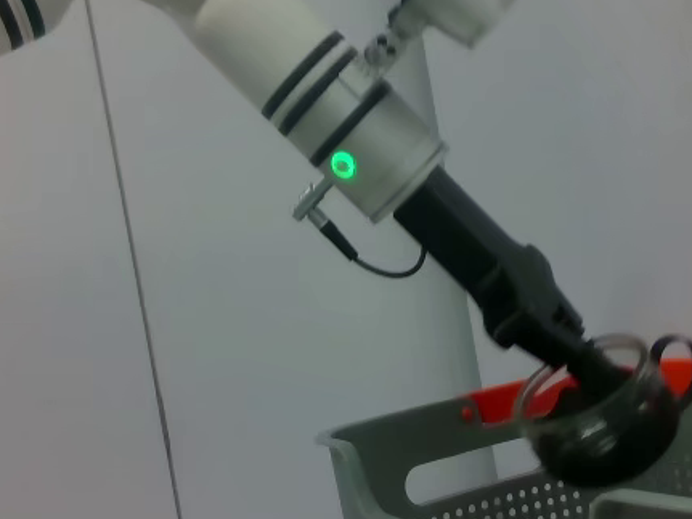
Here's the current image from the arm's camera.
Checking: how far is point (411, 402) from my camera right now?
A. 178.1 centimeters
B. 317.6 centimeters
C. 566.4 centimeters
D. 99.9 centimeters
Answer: D
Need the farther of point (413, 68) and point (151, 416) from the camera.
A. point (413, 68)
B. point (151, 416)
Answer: A
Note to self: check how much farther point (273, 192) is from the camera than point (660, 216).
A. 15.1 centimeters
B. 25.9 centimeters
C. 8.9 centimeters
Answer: B
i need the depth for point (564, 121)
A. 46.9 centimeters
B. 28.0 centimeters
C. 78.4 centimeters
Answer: C
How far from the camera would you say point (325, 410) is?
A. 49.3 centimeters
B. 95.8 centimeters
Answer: B
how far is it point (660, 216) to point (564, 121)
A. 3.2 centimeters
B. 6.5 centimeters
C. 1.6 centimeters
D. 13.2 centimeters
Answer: D
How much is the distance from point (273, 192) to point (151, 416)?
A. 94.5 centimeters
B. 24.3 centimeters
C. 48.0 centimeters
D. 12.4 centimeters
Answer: B
